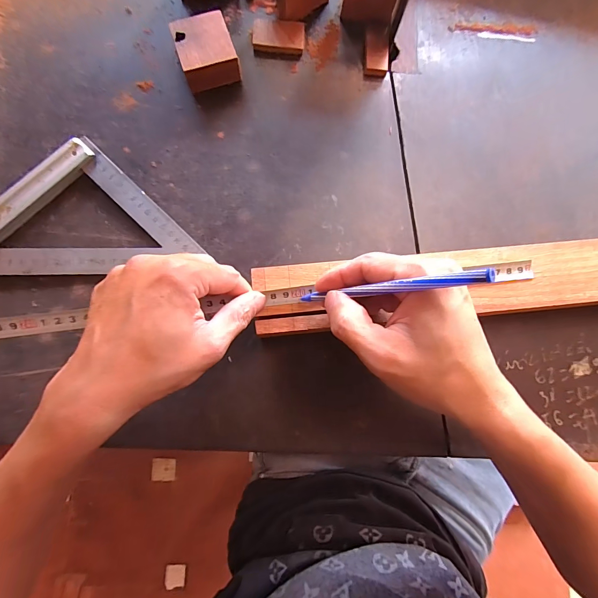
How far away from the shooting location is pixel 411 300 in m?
0.198

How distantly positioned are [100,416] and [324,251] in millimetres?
231

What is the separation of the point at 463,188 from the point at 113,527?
1261 mm

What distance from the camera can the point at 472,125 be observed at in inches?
14.28

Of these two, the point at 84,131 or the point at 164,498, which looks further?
the point at 164,498

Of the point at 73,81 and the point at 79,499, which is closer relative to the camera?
the point at 73,81

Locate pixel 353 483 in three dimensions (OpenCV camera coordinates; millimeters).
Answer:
(65, 219, 398)

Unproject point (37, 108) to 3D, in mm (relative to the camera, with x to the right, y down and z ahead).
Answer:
(-268, -196, 344)

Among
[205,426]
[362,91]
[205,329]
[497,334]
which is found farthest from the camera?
[362,91]

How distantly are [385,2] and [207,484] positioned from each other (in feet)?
3.904

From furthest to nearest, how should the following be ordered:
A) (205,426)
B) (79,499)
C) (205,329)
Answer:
(79,499), (205,426), (205,329)

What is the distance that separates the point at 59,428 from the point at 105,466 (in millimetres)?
1067

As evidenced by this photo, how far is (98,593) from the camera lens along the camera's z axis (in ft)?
3.157

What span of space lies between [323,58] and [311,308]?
0.956ft

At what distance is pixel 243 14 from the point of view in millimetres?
374

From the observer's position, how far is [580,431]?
32.3cm

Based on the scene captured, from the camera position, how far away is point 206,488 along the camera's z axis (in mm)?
1044

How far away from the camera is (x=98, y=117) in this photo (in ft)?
1.137

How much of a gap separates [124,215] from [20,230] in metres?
0.099

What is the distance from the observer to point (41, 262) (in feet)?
1.025

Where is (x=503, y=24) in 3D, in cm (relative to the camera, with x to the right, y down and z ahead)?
(23.4, -31.4, 38.4)

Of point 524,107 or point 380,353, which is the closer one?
point 380,353

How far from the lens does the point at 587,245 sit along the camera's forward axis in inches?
11.42
